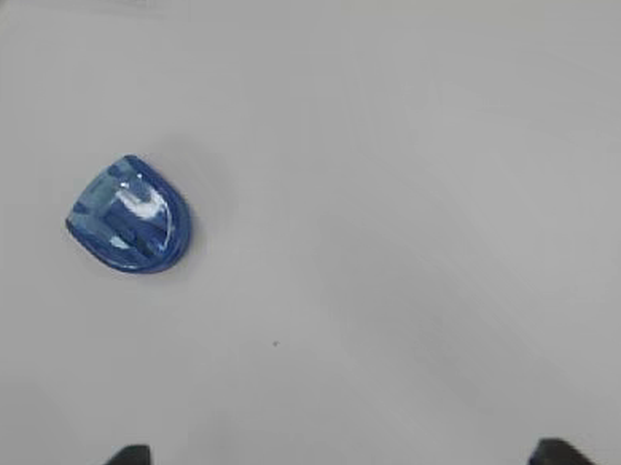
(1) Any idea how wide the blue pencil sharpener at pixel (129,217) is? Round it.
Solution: approximately 4 cm
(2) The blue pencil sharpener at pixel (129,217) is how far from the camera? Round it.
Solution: approximately 28 cm
